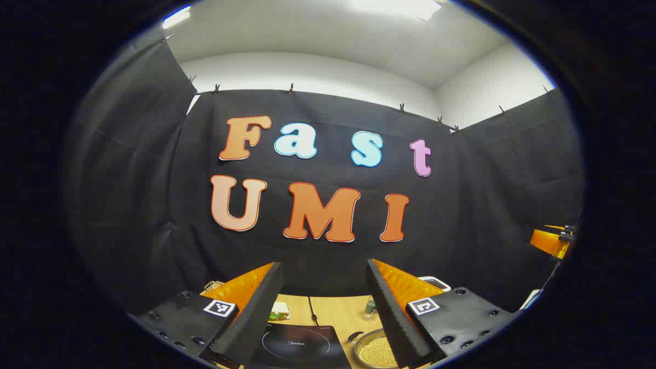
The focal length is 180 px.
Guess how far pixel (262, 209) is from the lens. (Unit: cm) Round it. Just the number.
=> 79
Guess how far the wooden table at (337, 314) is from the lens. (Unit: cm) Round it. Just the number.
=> 59
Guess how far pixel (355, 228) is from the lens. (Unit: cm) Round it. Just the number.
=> 83
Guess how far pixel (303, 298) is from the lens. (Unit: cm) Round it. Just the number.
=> 73
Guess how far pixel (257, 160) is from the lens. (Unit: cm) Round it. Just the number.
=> 83
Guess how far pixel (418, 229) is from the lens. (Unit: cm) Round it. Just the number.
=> 90
